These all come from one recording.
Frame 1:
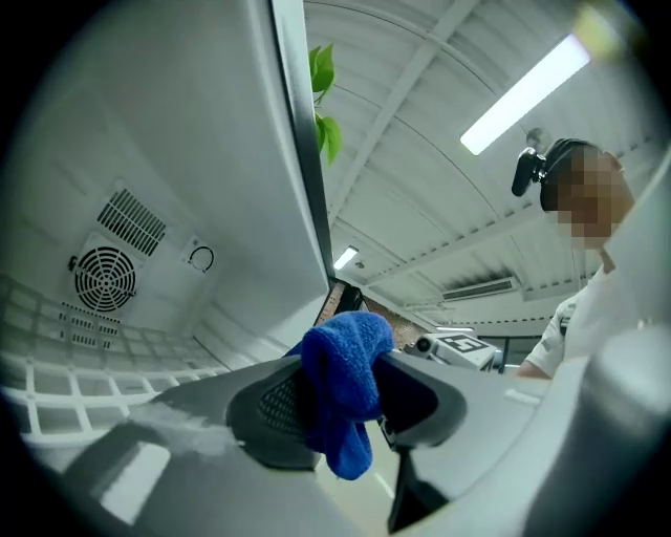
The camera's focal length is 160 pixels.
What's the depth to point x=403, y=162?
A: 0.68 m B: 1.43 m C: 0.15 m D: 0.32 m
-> B
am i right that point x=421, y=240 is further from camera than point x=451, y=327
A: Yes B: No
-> B
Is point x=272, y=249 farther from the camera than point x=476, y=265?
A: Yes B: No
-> B
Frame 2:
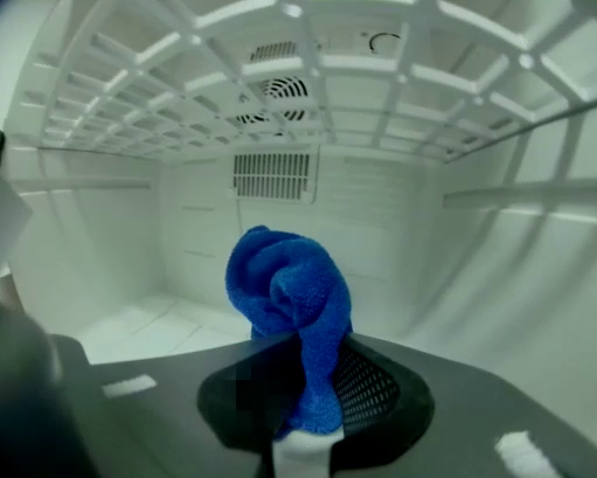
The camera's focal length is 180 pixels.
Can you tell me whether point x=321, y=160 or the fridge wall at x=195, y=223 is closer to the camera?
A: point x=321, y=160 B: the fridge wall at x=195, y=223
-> A
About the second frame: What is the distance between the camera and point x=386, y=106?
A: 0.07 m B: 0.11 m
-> A
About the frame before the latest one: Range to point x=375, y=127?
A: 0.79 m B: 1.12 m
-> B
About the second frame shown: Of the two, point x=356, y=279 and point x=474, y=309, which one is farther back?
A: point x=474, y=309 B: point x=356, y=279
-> B
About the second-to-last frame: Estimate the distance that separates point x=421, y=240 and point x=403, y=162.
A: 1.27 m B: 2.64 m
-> A
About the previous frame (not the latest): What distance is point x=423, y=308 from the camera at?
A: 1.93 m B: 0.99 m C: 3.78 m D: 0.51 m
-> C
